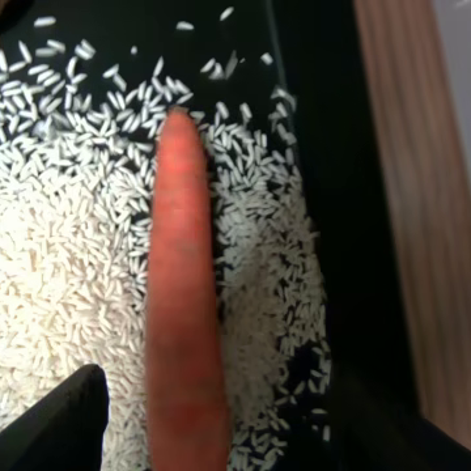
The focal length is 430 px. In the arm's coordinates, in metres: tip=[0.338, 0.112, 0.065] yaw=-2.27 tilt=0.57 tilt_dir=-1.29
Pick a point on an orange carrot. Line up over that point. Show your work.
Orange carrot: pixel (187, 418)
Where the gripper would land: (166, 338)
Offset right in the picture ~ 0.006 m
Offset up in the picture ~ -0.025 m
Picture right, in the arm's axes = (cos(yaw), sin(yaw)) = (cos(-2.27), sin(-2.27)) = (-0.644, -0.765)
Picture up, in the arm's axes = (-sin(yaw), cos(yaw)) = (0.765, -0.644)
Move = offset right * picture right + offset up * picture up = 0.006 * (-0.644, -0.765) + (-0.025) * (0.765, -0.644) = (-0.023, 0.012) m
Goal = tip + move = (0.338, 0.112) + (-0.023, 0.012) = (0.315, 0.124) m
Length of the move = sqrt((-0.023)**2 + 0.012**2) = 0.026 m
Lined up before moving (within 0.02 m)? 0.026 >= 0.02, so no
